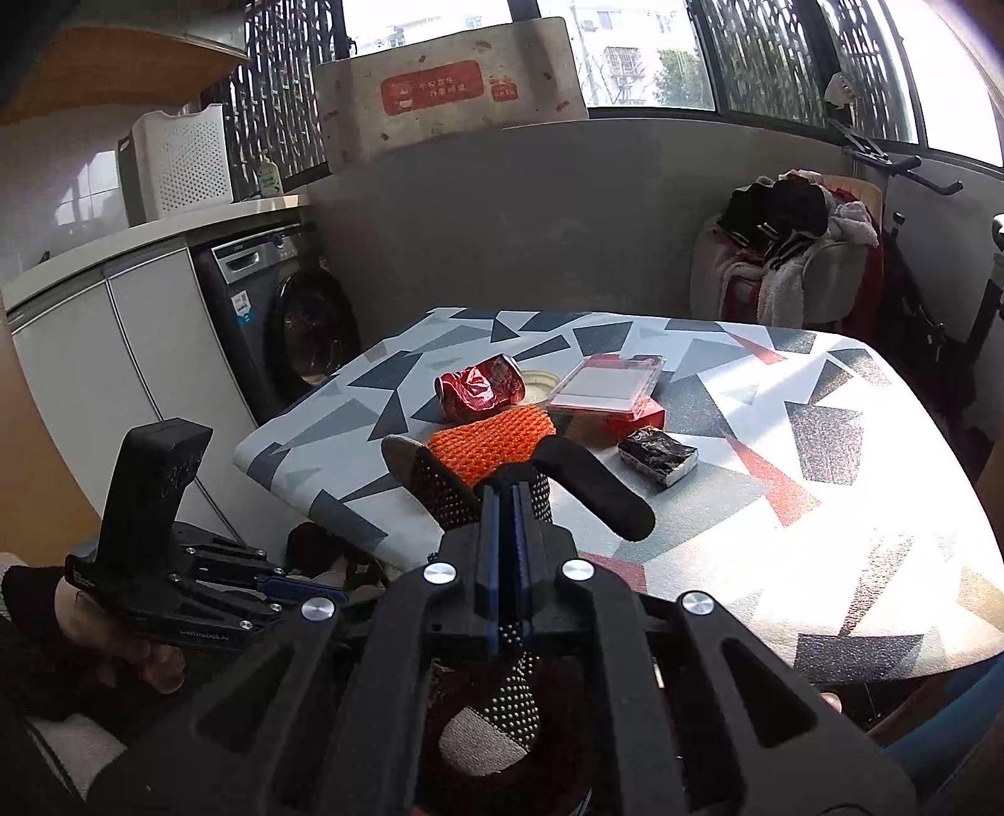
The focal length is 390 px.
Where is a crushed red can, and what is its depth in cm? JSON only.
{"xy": [475, 392], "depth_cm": 45.0}
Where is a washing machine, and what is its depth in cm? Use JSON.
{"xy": [280, 312], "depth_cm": 90.6}
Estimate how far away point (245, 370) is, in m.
0.821
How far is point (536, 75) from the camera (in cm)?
104.0
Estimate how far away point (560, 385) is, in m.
0.447
